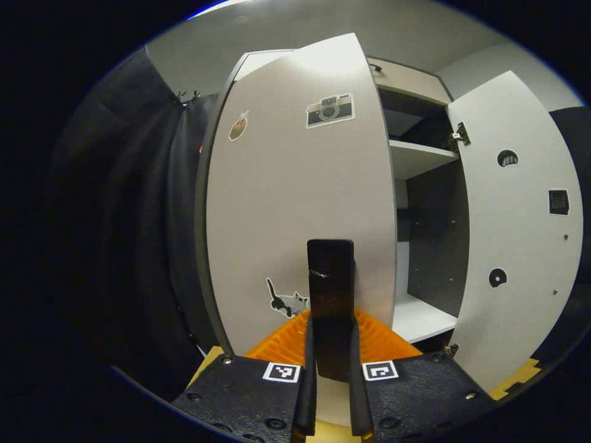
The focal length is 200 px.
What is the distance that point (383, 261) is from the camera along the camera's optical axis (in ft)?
0.502

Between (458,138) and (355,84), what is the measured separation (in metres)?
0.297

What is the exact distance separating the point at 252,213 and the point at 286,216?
0.049 metres

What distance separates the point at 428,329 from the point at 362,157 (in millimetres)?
451

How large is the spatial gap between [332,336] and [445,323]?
413 millimetres

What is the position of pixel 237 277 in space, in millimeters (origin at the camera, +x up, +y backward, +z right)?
(-81, -240, -77)

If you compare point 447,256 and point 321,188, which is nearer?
point 321,188

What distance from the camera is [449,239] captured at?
14.56 inches

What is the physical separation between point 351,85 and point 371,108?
0.174 feet

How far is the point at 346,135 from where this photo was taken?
180 mm

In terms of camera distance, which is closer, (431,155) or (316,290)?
(316,290)

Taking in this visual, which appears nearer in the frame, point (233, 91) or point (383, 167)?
point (383, 167)

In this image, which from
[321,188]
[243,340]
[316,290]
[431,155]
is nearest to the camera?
[316,290]

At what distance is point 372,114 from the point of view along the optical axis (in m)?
0.166

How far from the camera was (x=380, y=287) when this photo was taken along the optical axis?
0.151 meters

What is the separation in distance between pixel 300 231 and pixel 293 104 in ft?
0.606

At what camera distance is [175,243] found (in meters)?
0.693

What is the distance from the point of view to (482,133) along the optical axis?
0.206 m

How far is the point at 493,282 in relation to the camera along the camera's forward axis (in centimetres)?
20.5

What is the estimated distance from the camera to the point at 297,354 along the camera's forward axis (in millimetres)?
84

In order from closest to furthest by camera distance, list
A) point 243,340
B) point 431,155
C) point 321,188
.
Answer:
1. point 321,188
2. point 243,340
3. point 431,155

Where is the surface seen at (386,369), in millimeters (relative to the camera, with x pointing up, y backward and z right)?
(-74, -55, 35)

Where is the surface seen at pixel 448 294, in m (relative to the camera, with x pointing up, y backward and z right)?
(-0.214, -0.354, 0.377)
